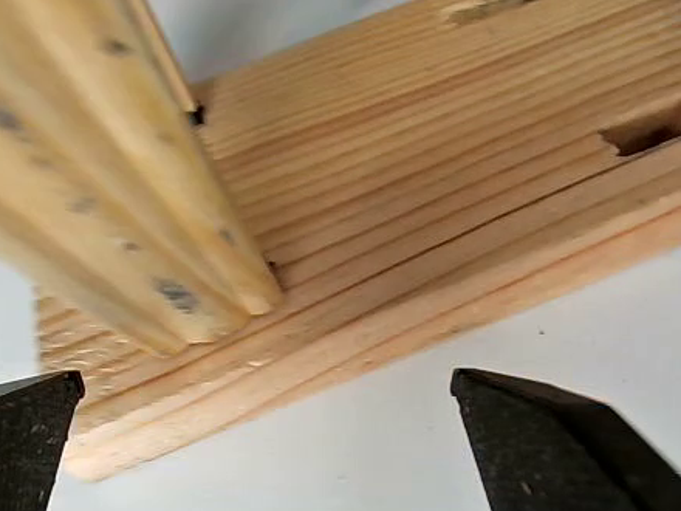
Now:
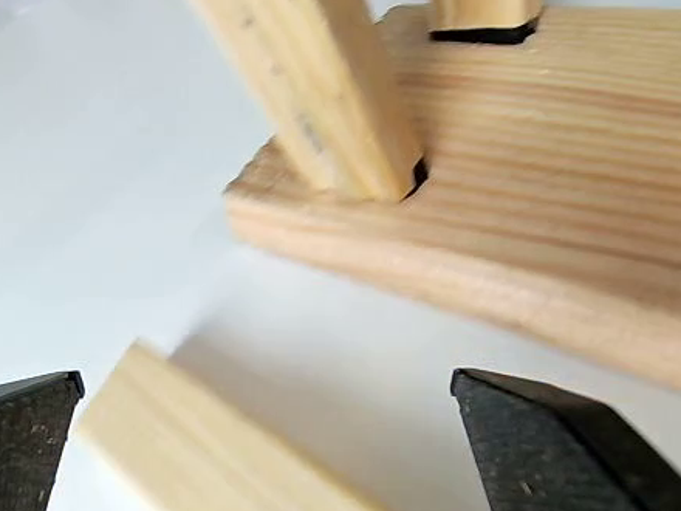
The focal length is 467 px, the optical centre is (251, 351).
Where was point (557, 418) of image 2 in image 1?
on the gripper
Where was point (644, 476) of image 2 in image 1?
on the gripper
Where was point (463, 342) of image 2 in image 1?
[174, 466]
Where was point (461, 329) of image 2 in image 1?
[171, 449]
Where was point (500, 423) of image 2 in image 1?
on the gripper
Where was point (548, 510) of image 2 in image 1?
on the gripper
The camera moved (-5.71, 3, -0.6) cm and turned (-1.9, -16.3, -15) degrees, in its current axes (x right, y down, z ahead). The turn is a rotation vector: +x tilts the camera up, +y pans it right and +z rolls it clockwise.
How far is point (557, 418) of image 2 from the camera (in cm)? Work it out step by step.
In image 1: it moves with the camera, so can't triangulate
Depth ≈ 6.5 cm
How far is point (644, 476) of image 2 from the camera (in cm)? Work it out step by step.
In image 1: it moves with the camera, so can't triangulate
Depth ≈ 5.5 cm
